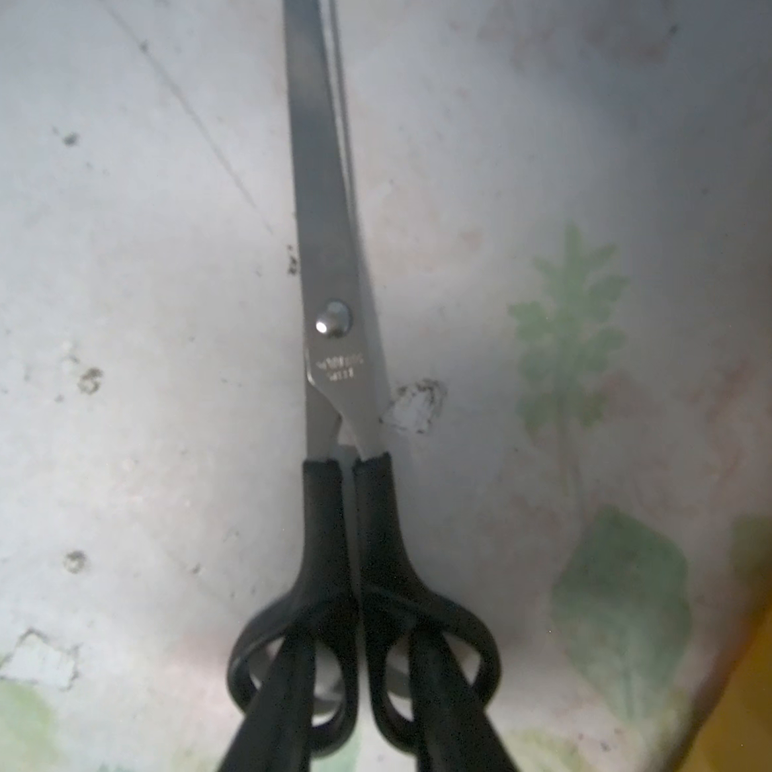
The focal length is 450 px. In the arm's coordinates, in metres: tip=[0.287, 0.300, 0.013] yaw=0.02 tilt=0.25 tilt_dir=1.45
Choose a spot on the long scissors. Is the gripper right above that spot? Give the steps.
Long scissors: pixel (408, 618)
Spot straight below the gripper: (352, 642)
Offset right in the image ≈ 0.010 m
Offset up in the image ≈ 0.010 m
Image right, in the arm's axes = (cos(yaw), sin(yaw)) = (cos(0.02), sin(0.02)) = (1.000, 0.020)
Image up, in the arm's axes = (-sin(yaw), cos(yaw)) = (-0.020, 1.000)
Move = offset right · image right + offset up · image up = 0.010 · (1.000, 0.020) + 0.010 · (-0.020, 1.000) = (0.010, 0.010) m
New position = tip + move = (0.287, 0.300) + (0.010, 0.010) = (0.297, 0.310) m
Distance to move = √(0.010² + 0.010²) = 0.014 m
Lined up (within 0.02 m)? 0.014 < 0.02, so yes
